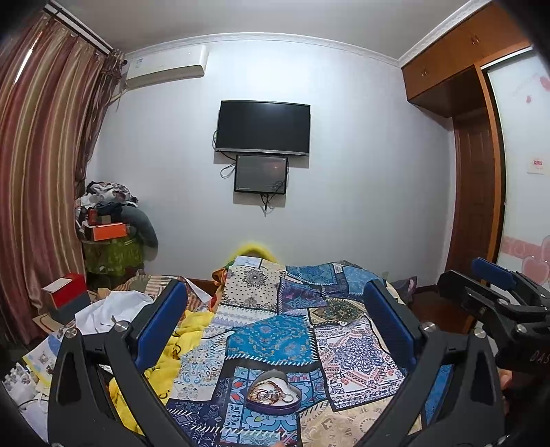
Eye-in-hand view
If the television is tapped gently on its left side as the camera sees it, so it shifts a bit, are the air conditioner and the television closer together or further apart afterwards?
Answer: Further apart.
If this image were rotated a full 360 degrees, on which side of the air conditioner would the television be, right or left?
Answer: Right.
